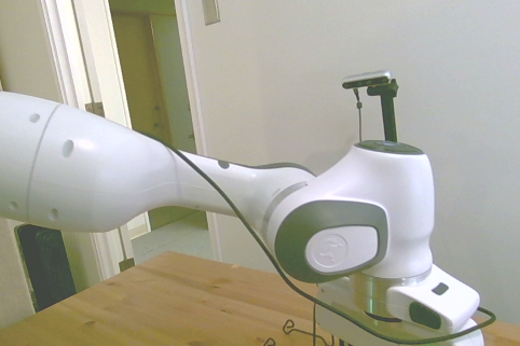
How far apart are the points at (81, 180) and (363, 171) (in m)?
0.257
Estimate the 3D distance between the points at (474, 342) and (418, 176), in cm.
17.4
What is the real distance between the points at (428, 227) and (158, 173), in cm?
27.2
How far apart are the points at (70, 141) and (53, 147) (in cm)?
1.4
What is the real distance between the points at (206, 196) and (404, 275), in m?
0.225
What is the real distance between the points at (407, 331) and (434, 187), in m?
0.162
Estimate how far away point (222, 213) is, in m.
0.508
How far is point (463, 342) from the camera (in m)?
0.412
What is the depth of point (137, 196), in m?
0.375
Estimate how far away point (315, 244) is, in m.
0.394
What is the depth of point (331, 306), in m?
0.542
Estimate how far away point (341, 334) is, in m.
0.541
